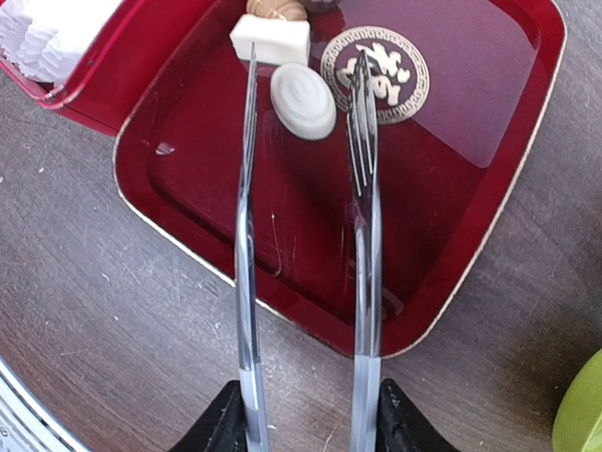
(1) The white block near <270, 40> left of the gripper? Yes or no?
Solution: yes
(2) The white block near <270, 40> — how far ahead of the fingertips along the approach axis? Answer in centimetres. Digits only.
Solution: 8.5
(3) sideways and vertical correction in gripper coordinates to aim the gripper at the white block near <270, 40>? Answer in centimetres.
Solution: 1.8 to the left, 11.1 up
